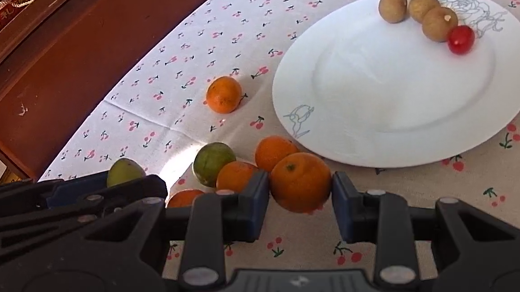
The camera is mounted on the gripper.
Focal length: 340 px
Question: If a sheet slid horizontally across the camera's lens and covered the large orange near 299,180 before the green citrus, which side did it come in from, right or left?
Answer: right

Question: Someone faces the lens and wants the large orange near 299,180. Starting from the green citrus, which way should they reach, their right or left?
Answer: left

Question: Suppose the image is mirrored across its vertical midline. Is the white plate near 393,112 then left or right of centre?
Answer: left

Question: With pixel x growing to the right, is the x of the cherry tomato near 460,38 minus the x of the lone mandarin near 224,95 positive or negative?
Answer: positive

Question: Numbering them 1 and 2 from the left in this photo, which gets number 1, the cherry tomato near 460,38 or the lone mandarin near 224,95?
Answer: the lone mandarin

